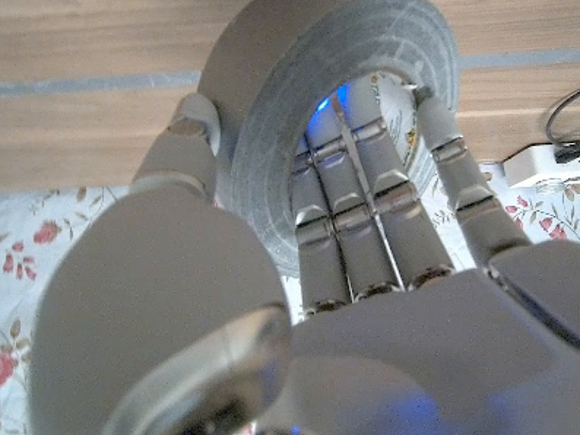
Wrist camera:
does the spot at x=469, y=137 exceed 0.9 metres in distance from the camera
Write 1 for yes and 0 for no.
0

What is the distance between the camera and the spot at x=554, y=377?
Depth: 0.048 metres.

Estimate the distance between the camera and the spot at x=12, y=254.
That's 0.565 metres.

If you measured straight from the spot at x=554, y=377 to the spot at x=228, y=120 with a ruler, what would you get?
Looks like 0.099 metres.

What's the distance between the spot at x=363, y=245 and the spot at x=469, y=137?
~0.437 metres

